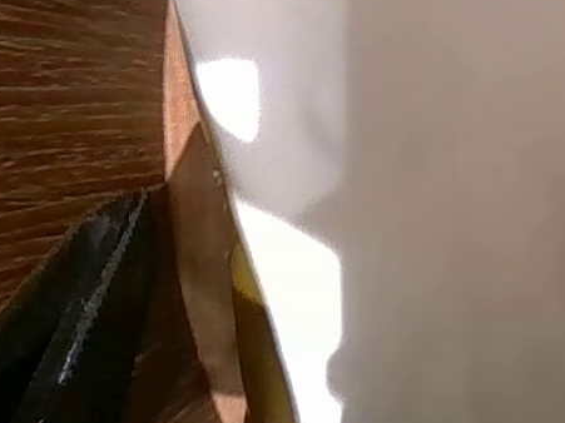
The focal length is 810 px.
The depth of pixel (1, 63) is 13.1 cm.
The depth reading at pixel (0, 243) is 13.2 cm.
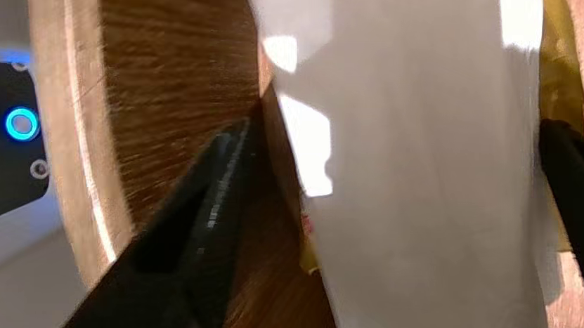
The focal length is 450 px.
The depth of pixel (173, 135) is 14.2 cm.
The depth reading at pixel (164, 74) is 14.0 cm.
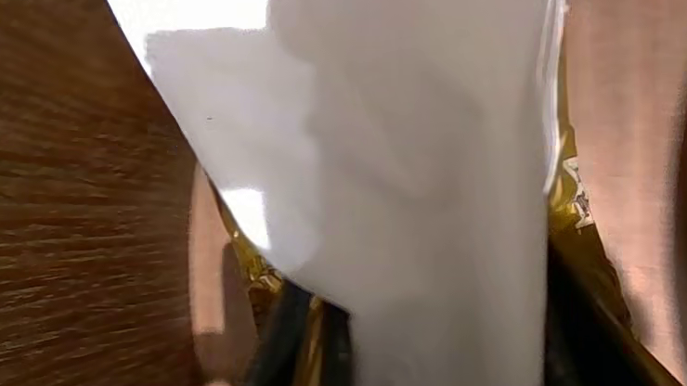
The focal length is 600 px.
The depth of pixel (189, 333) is 19.3 cm.
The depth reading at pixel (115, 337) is 15.7 cm.
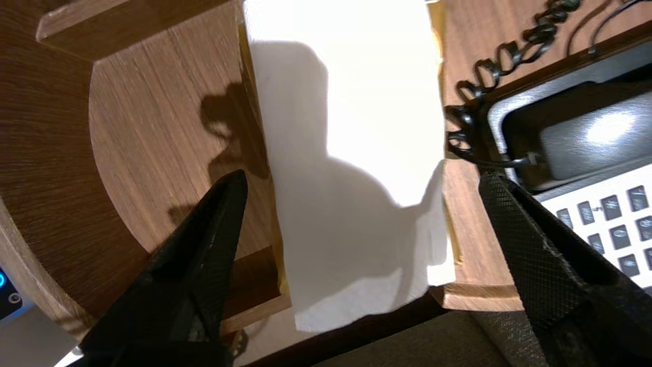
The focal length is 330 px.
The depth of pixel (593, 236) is 20.0 cm.
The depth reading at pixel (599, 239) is 20.0 cm.
